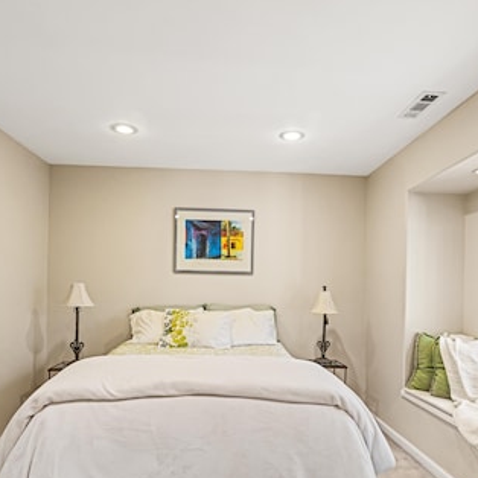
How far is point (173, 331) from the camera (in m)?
3.437
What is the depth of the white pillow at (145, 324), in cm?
359.0
